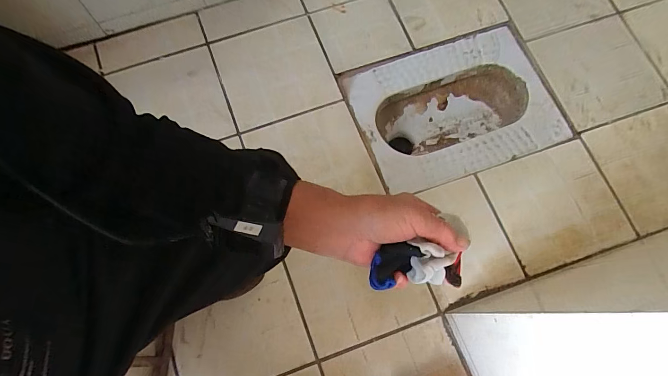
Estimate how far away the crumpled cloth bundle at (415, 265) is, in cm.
34.6
